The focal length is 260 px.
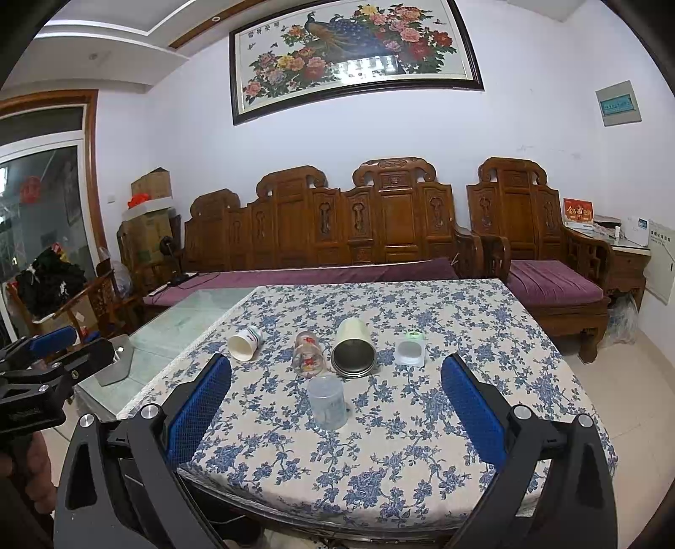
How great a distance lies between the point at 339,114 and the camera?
145.7 centimetres

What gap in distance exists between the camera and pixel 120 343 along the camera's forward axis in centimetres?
63.0

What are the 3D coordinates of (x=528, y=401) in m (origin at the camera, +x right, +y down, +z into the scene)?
(0.346, 0.210, 0.337)

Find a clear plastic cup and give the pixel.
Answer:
[328, 402]

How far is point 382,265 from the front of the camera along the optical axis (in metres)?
1.517

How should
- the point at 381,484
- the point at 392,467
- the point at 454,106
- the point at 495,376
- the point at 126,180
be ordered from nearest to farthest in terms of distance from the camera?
the point at 381,484 < the point at 392,467 < the point at 495,376 < the point at 454,106 < the point at 126,180

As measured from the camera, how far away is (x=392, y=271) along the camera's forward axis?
1.409 meters

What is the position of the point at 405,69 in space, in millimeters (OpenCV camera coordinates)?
(453, -1412, 1221)

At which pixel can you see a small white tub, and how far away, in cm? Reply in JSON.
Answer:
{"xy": [409, 351], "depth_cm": 50.6}

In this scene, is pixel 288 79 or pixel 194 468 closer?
pixel 194 468

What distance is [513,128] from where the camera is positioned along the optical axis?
1175 millimetres

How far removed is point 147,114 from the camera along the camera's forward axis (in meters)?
1.752

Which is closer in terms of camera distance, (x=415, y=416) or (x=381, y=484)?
(x=381, y=484)

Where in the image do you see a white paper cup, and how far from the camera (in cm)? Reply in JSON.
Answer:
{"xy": [245, 344], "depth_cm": 58.6}

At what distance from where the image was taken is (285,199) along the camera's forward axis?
5.595ft

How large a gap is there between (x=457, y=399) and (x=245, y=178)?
2.017m

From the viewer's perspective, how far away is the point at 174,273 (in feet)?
6.084

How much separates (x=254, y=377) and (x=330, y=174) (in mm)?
1436

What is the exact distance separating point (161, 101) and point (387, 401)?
303.5 centimetres

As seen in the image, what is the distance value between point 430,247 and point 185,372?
4.641 feet

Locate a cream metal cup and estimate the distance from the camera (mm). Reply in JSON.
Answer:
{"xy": [353, 347], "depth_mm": 519}
